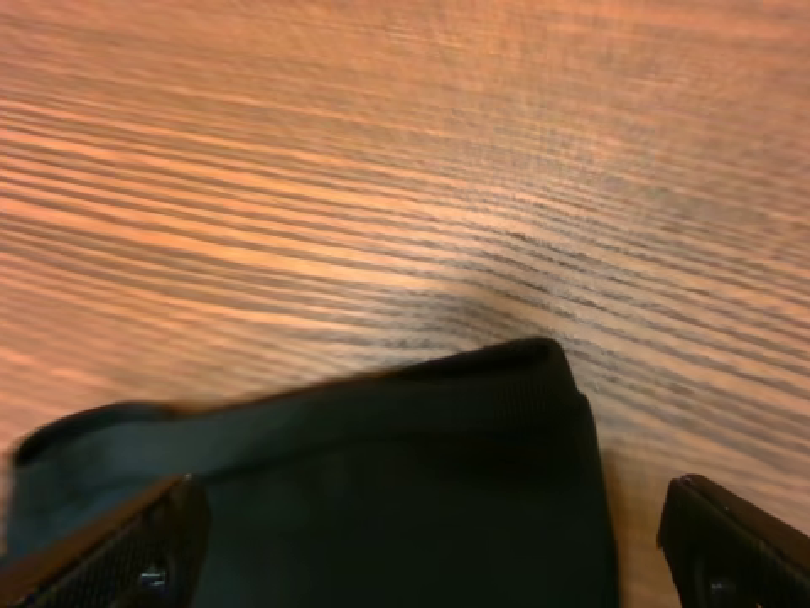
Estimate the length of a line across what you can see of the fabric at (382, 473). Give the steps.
Physical size ≈ 16.0 cm
Edge pixels: (14, 473), (601, 473)
Size in the image = 601 - 14 = 587 px
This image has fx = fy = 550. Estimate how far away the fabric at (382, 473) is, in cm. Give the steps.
Distance from the camera = focal length · physical size / size in the image = 550 · 16.0 / 587 = 15.0 cm
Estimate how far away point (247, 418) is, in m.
0.146
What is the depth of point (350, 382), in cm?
14.6
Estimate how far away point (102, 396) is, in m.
0.153
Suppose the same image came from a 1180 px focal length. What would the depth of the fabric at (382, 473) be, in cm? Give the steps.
Distance from the camera = focal length · physical size / size in the image = 1180 · 16.0 / 587 = 32.2 cm
